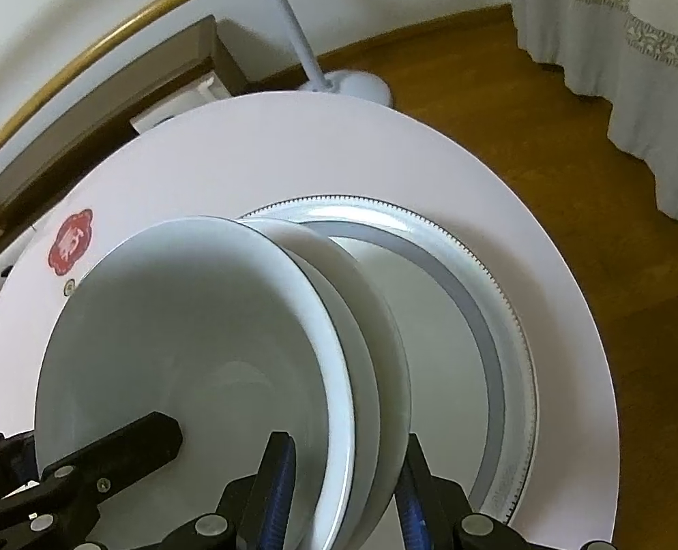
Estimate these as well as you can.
depth to the plate at (484, 325):
15.2 centimeters.
the bowls at (211, 353) distance from viewpoint:
13.5 centimeters.
the white stand at (294, 31) vs the bench at (565, 312) farther:
The white stand.
farthest of the point at (582, 364) and the point at (578, 258):
The point at (578, 258).
